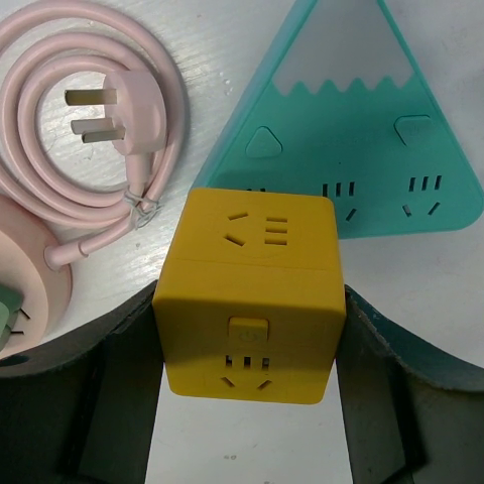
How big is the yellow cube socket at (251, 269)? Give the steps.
Actual size: about 7.9 cm
Edges: (243, 399), (257, 191)
Size in pixels = sqrt((257 - 243)^2 + (399 - 191)^2) = 208 px
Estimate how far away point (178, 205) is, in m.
0.220
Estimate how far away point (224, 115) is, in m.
0.203
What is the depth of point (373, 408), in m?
0.090
